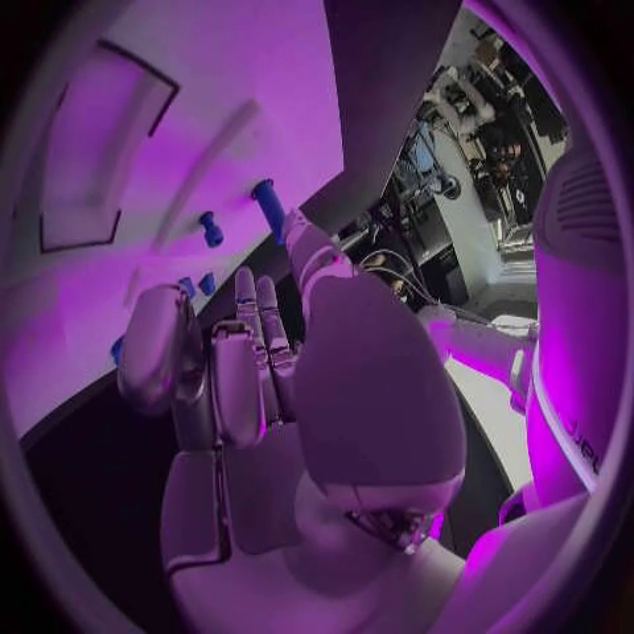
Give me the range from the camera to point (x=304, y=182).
0.176 meters
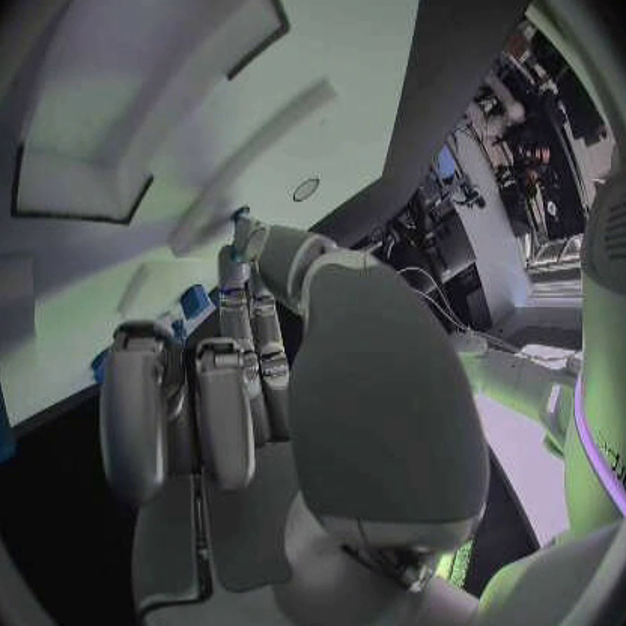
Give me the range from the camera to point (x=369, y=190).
0.241 meters
